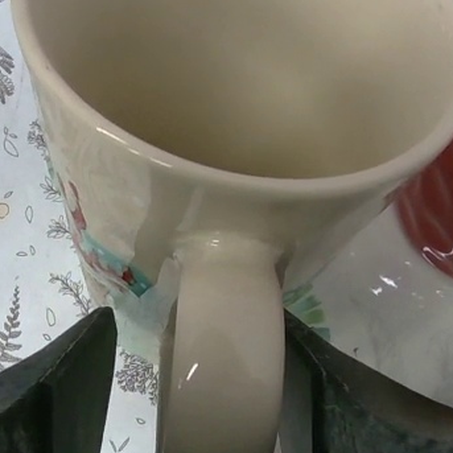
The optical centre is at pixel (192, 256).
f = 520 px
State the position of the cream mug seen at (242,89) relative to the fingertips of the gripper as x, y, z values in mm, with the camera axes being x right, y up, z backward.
(17, 72, -12)
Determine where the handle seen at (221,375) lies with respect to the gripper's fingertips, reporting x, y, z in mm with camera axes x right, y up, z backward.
(6, 1, 68)
